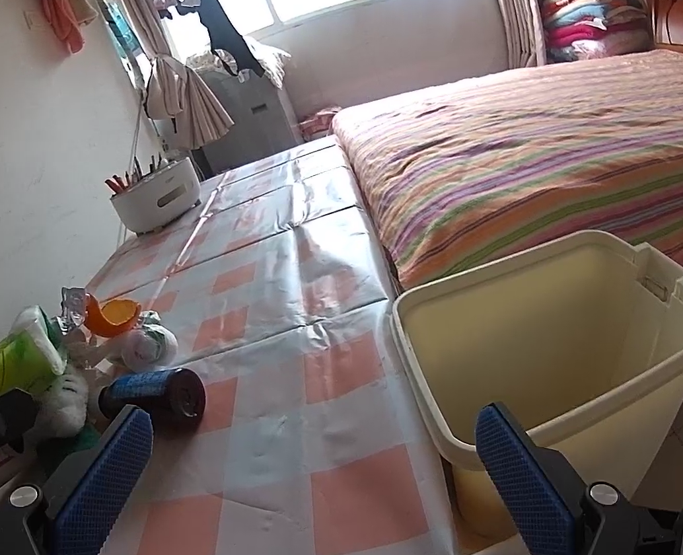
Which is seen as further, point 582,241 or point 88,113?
point 88,113

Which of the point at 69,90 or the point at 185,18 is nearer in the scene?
the point at 69,90

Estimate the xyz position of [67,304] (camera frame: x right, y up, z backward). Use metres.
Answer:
(-0.234, -0.021, -0.291)

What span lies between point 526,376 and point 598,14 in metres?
2.483

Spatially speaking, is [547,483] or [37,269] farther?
[37,269]

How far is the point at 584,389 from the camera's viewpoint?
0.349 m

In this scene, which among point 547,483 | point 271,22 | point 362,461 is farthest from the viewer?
point 271,22

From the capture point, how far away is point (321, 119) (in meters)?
2.406

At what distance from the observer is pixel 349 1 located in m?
2.340

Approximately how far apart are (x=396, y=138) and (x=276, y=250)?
467 millimetres

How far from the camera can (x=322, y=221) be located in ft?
1.804

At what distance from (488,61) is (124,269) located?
2.850 metres

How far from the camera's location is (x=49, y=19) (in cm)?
91.4

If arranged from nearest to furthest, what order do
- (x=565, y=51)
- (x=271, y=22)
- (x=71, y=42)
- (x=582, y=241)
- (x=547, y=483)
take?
(x=547, y=483) → (x=582, y=241) → (x=71, y=42) → (x=565, y=51) → (x=271, y=22)

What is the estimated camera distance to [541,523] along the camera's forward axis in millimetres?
66

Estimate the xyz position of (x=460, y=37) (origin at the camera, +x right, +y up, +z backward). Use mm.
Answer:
(872, 1723, -2461)

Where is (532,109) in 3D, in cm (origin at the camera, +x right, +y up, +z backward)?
(41.1, 36.0, -74.6)

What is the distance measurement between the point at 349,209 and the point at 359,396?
1.153 feet

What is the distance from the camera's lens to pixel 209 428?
0.265 m

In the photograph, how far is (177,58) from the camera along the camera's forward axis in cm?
164.2

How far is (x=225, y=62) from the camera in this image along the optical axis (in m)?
1.821

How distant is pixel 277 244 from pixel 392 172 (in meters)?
0.255

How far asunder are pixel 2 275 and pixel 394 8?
2.763m
